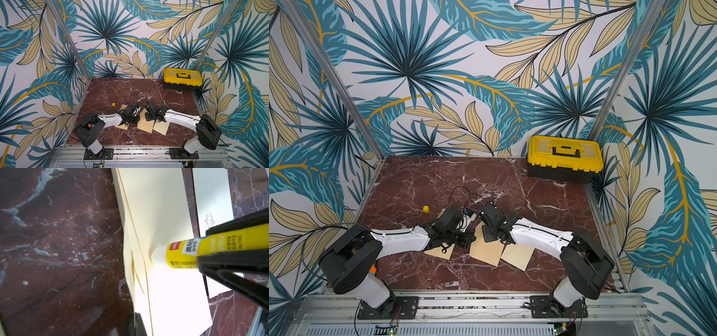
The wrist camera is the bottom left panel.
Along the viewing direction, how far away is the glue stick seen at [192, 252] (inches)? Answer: 3.6
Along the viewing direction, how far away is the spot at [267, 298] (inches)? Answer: 2.6
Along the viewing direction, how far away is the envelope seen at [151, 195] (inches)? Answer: 5.6
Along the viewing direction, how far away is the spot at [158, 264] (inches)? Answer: 4.9
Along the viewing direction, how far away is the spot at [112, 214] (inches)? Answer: 4.7
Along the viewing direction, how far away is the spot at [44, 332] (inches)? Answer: 3.3
